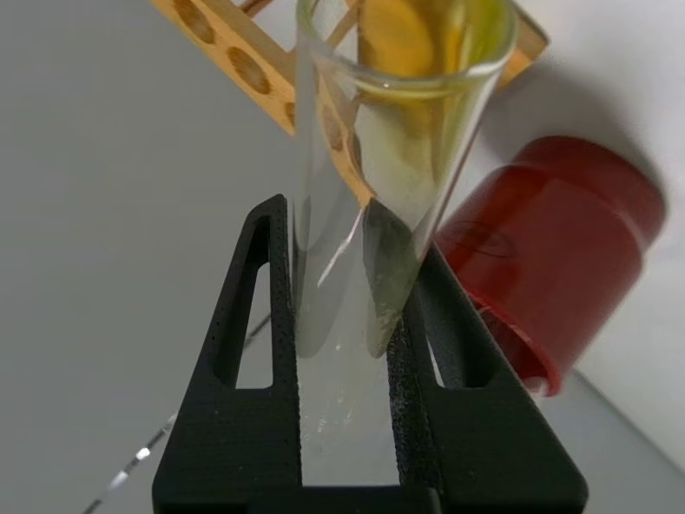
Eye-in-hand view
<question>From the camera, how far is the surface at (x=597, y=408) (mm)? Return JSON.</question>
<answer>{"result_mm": 459}</answer>
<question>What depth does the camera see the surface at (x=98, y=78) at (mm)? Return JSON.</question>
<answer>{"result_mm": 391}</answer>
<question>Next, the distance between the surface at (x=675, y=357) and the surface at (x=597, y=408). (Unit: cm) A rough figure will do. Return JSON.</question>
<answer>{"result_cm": 13}</answer>
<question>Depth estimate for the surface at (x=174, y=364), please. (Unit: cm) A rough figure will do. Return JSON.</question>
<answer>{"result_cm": 39}</answer>
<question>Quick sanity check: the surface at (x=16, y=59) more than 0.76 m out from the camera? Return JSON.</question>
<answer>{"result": false}</answer>
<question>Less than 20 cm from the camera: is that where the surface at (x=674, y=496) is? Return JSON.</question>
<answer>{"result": false}</answer>
